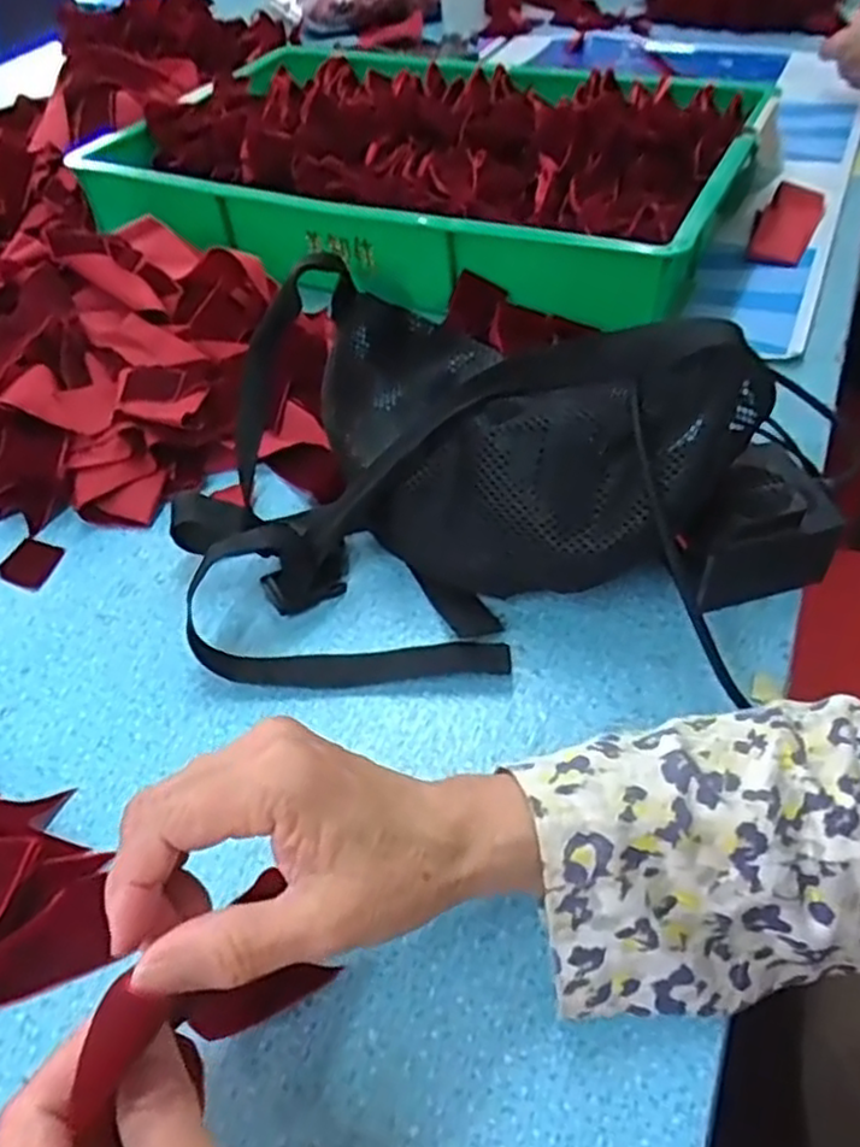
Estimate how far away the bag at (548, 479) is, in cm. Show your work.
Endpoints: (175, 500), (843, 530)
True size: about 35.2 cm
Size in the image = sqrt((843 - 175)^2 + (530 - 500)^2) = 669 px
Focal length: about 810 px
Depth = focal length * true size / size in the image = 810 * 35.2 / 669 = 42.6 cm
